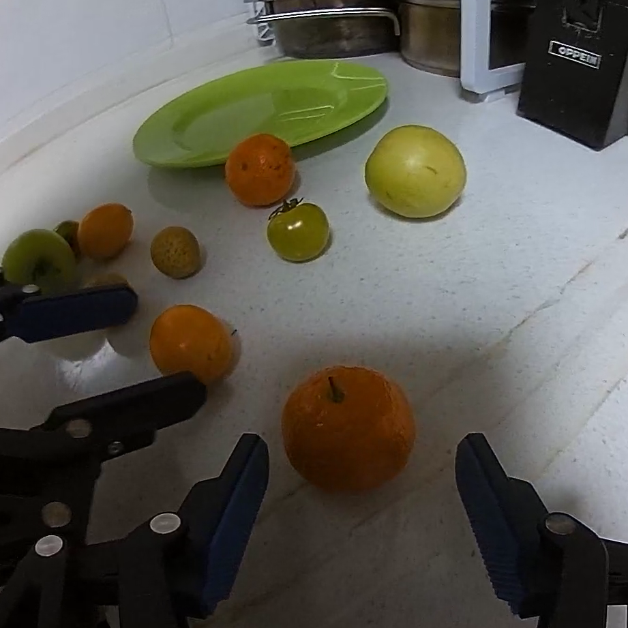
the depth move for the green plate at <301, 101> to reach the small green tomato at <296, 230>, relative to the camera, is closer
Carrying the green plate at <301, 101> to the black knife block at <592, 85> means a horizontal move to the right in the frame.
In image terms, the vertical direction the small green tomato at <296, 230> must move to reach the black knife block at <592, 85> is up.
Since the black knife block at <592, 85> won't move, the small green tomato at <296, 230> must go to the right in the image to meet it.
